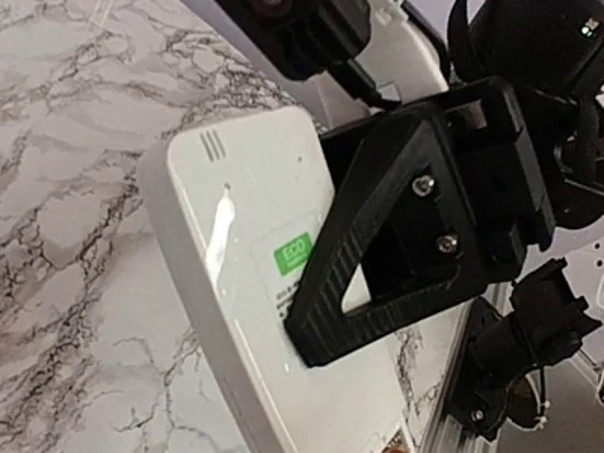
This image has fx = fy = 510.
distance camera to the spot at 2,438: 241 millimeters.
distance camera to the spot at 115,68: 505 millimeters.
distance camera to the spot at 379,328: 139 millimeters.
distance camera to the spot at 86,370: 300 millimeters.
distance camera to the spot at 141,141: 460 millimeters.
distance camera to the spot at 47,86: 431 millimeters.
